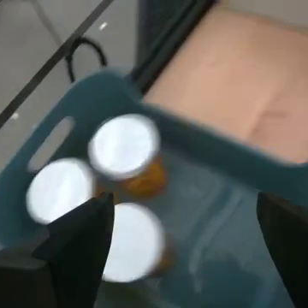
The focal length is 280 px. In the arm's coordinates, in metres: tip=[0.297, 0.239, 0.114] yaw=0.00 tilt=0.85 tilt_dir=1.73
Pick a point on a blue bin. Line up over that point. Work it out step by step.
Blue bin: at (297, 185)
Where the gripper would land: (204, 252)
Offset right in the image ≈ 0.067 m
Offset up in the image ≈ 0.036 m
Image right, in the arm's axes = (cos(yaw), sin(yaw)) = (cos(0.00), sin(0.00)) = (1.000, 0.000)
Image up, in the arm's axes = (-sin(yaw), cos(yaw)) = (0.000, 1.000)
Move = offset right × image right + offset up × image up = 0.067 × (1.000, 0.000) + 0.036 × (0.000, 1.000) = (0.067, 0.036) m
Goal = tip + move = (0.297, 0.239) + (0.067, 0.036) = (0.364, 0.275) m
Length of the move = √(0.067² + 0.036²) = 0.076 m
Lined up before moving (within 0.02 m)? 0.076 ≥ 0.02, so no
